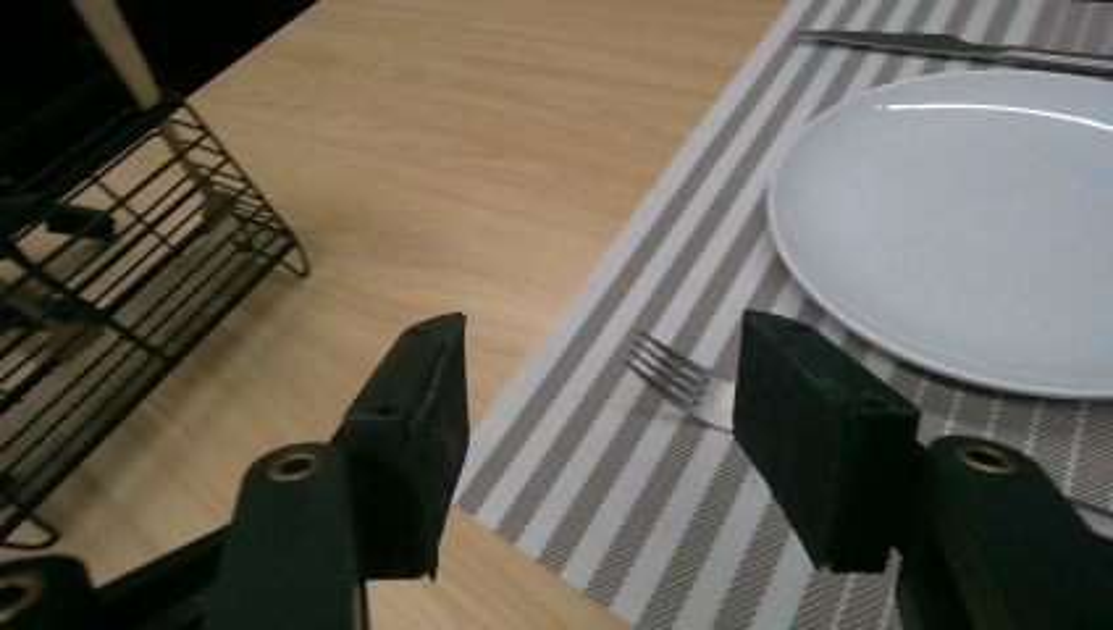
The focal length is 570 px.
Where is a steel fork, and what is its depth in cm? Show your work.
Location: (689, 387)
Opposite edges: (671, 400), (692, 364)
Size in the image = √((692 - 671)² + (400 - 364)²) = 42 px
Actual size ≈ 2.0 cm
Depth = focal length · actual size / size in the image = 570 · 2.0 / 42 = 27.1 cm
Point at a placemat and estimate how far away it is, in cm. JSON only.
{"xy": [623, 492], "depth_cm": 23.6}
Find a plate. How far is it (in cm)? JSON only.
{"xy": [941, 190], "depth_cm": 28.7}
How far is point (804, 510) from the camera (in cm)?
7.8
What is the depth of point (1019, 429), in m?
0.217
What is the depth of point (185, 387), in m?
0.326
